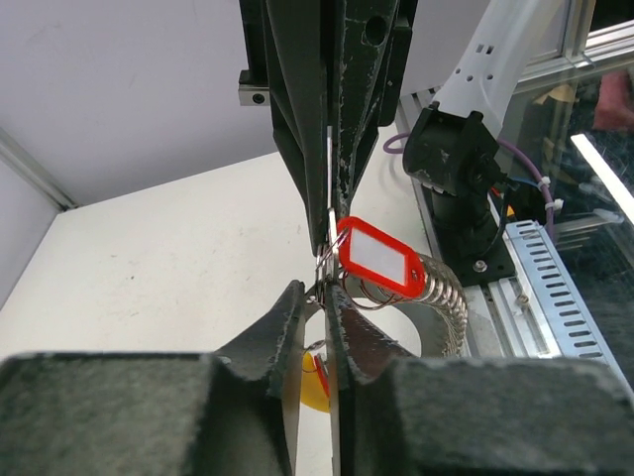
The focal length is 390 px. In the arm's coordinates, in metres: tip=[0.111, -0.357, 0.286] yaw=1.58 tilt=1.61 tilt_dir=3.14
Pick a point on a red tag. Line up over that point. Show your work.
Red tag: pixel (374, 257)
Going straight down, the gripper lands at: (412, 460)
Error right in the image ~ 0.024 m (measured in the arm's xy plane; from this camera angle, the point appears left of the landing spot)
Error up in the image ~ 0.007 m
Image right, in the arm's axes = (cos(yaw), sin(yaw)) = (cos(1.58), sin(1.58)) = (-0.009, 1.000)
Image up, in the arm's axes = (-sin(yaw), cos(yaw)) = (-1.000, -0.009)
Move = error right * image right + error up * image up = 0.024 * (-0.009, 1.000) + 0.007 * (-1.000, -0.009) = (-0.007, 0.024) m
Target = tip + move = (0.111, -0.357) + (-0.007, 0.024) = (0.104, -0.333) m
Length of the move = sqrt((-0.007)**2 + 0.024**2) = 0.025 m
Already lined up (within 0.02 m)? 0.025 >= 0.02, so no
